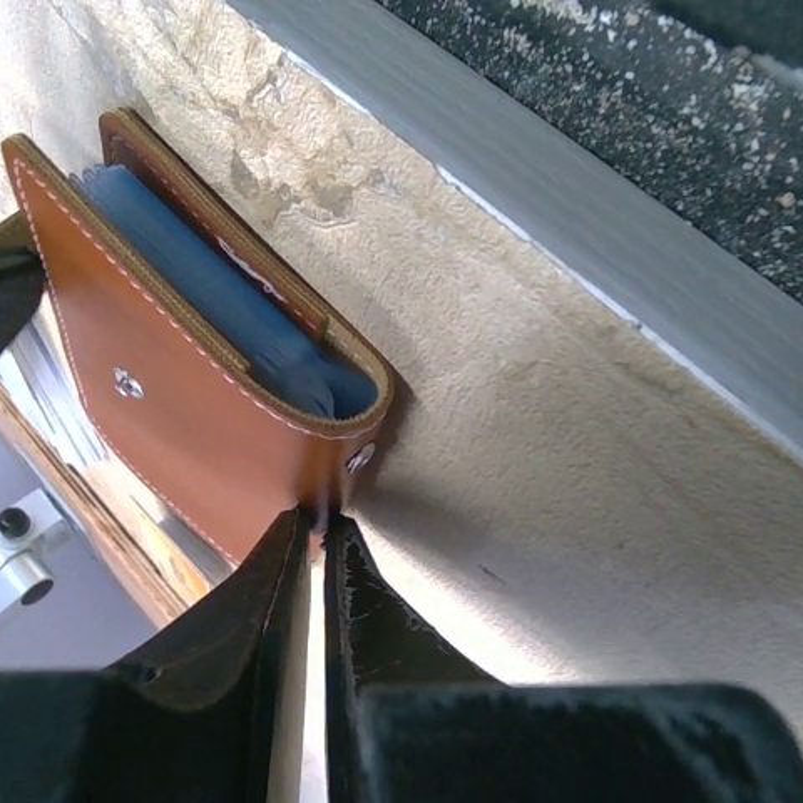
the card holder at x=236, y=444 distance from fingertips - 30mm
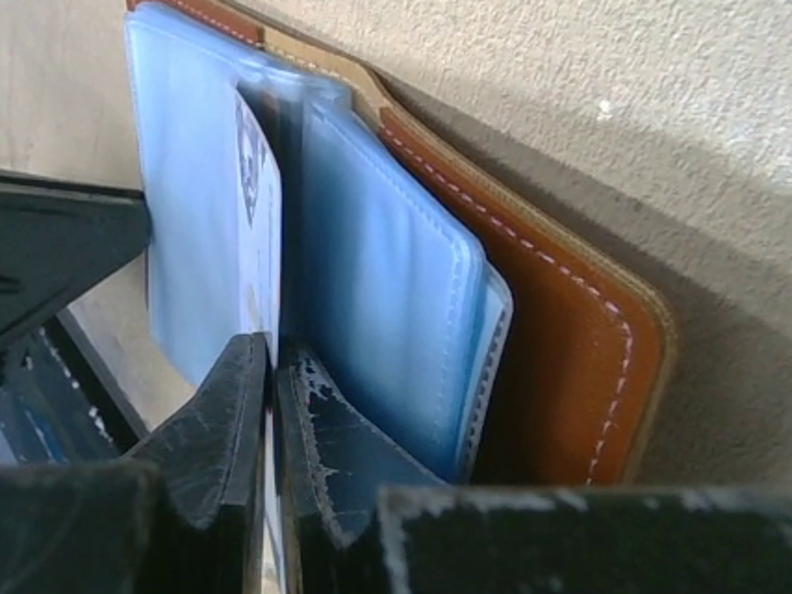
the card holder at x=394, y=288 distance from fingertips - 33mm
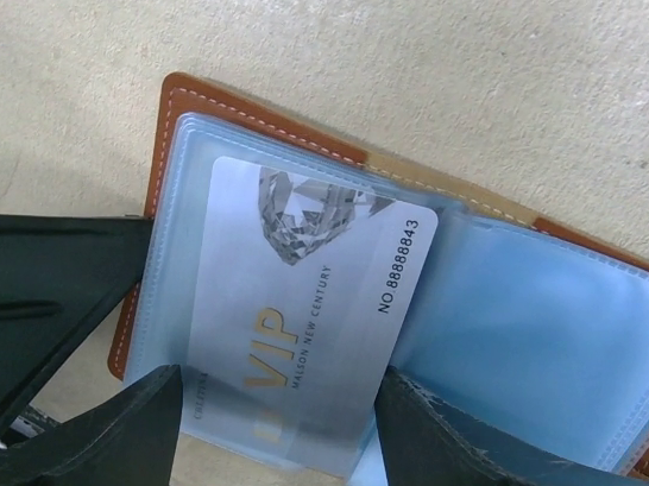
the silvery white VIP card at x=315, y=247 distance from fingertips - 43mm
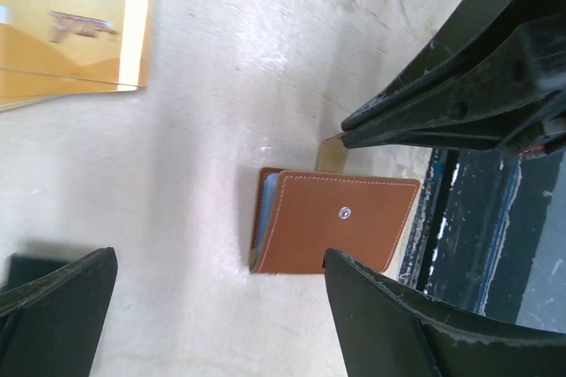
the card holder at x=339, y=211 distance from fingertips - 106mm
